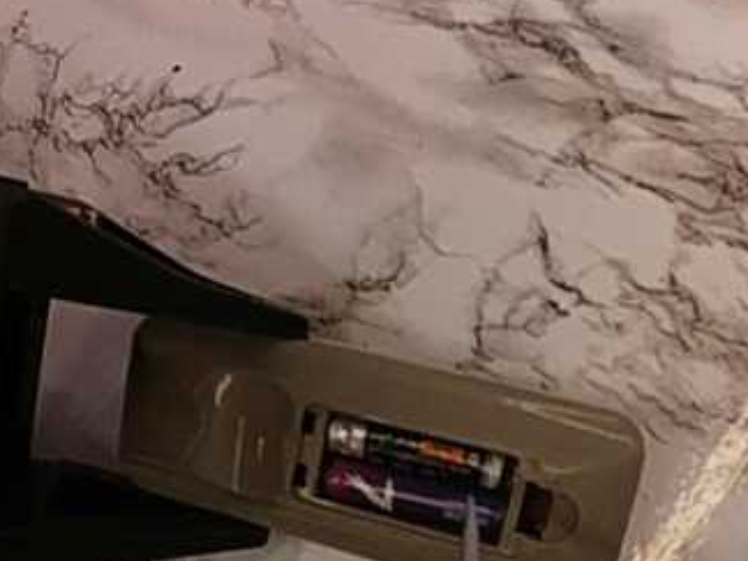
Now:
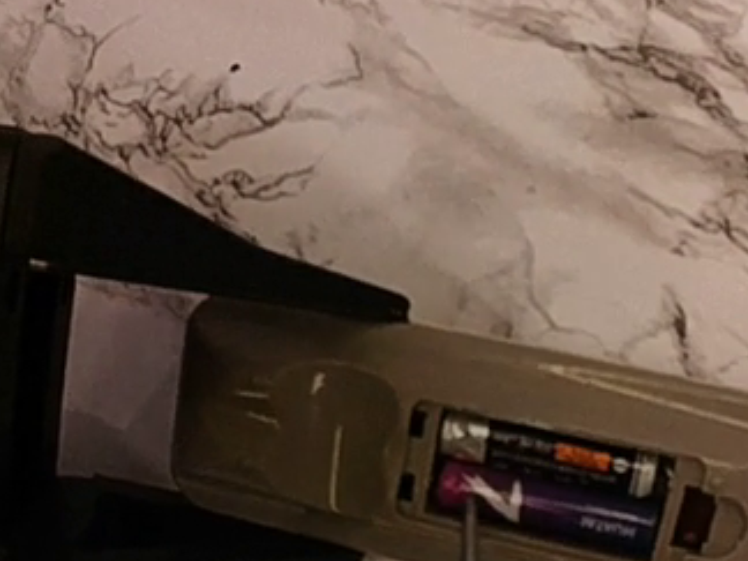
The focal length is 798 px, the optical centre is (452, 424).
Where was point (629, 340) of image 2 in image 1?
[501, 258]
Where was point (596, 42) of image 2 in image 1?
[474, 20]
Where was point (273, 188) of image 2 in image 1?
[211, 164]
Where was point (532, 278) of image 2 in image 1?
[421, 216]
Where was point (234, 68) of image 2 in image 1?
[176, 69]
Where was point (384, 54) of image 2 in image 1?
[298, 46]
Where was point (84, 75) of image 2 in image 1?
[50, 85]
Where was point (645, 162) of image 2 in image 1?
[513, 115]
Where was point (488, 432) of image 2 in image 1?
moved
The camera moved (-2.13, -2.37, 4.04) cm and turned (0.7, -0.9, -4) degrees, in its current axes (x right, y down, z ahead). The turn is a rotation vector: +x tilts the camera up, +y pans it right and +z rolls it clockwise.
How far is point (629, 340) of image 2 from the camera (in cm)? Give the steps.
Same point in image 1: (501, 258)
Lens distortion: small
Without the rotation = (501, 258) rotated by (-0.7, 0.9, 4) degrees = (525, 272)
Disparity in x = 525 - 629 = -104 px
Pixels from centre = 525 - 452 = 73 px
Depth = (focal length · move right - pixels from centre · move ahead) / disparity = (798 · (-2.13) - 73 · 4.04) / (-104) = (-1699.74 - 294.92) / (-104) = -1994.66 / (-104) = 19.2 cm
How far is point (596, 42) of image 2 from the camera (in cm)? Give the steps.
Same point in image 1: (474, 20)
Lens distortion: too large to triangulate
Estimated depth ≈ 21.3 cm
